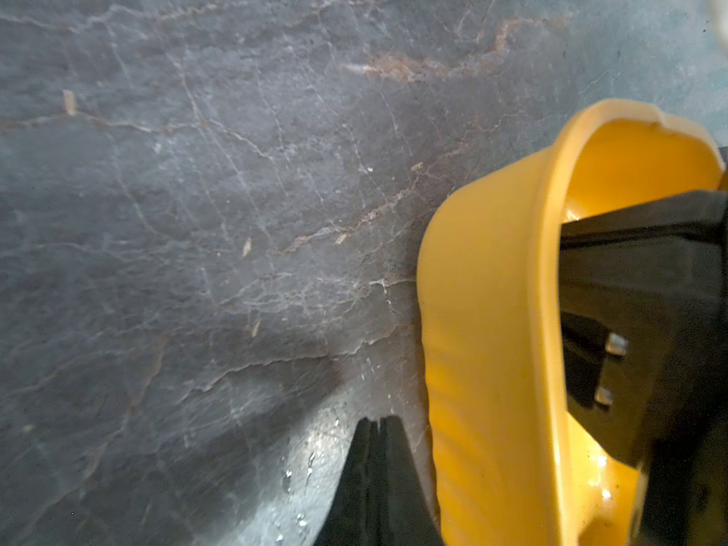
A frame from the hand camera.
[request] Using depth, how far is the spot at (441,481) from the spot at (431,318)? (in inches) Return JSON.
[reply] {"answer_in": 2.6}
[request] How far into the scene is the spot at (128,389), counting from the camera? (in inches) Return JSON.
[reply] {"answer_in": 3.4}
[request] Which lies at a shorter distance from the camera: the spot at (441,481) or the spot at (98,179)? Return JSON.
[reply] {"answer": "spot at (98,179)"}
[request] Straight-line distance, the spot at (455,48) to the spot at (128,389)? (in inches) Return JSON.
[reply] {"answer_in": 7.1}
